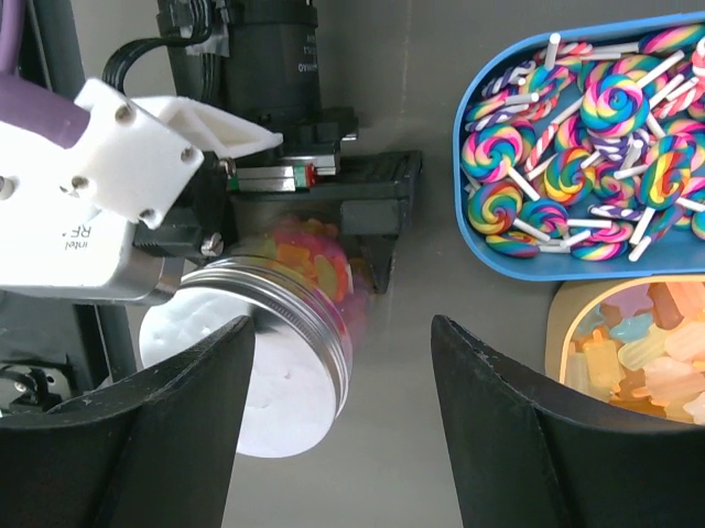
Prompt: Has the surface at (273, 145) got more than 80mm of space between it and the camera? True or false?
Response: true

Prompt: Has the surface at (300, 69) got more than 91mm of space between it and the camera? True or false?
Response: true

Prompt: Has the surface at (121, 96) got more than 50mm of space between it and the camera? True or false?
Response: true

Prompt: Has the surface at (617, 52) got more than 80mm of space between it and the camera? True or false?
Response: true

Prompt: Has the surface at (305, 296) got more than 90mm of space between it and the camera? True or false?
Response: true

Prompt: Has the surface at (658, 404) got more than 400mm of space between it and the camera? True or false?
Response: false

